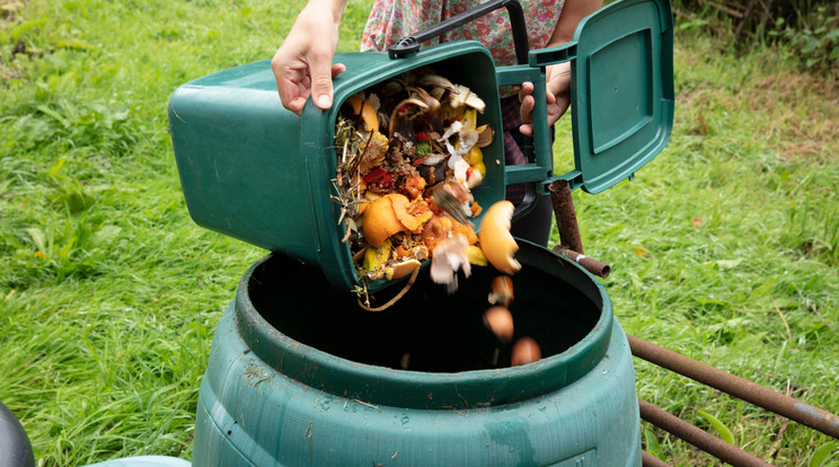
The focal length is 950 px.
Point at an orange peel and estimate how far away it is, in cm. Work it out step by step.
Position in the image: (499, 237)
Edge pixels: (495, 203), (503, 272)
Size in pixels = √((503 − 495)² + (272 − 203)²) = 69 px
Actual size ≈ 7.5 cm
Depth = focal length × actual size ÷ size in pixels = 950 × 7.5 ÷ 69 = 103.3 cm
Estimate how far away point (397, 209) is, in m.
0.982
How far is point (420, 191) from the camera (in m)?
1.025
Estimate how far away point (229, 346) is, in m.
0.957
